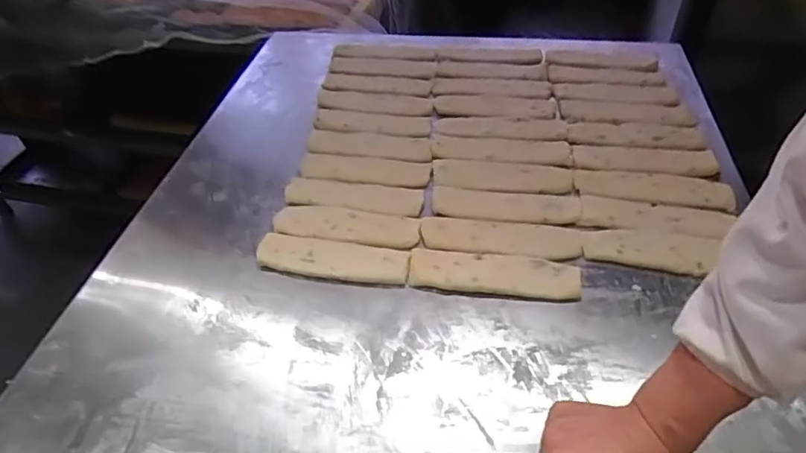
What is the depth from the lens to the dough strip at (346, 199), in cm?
73.4
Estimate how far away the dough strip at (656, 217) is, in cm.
67.5
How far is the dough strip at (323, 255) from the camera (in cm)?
64.7
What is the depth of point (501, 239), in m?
0.661
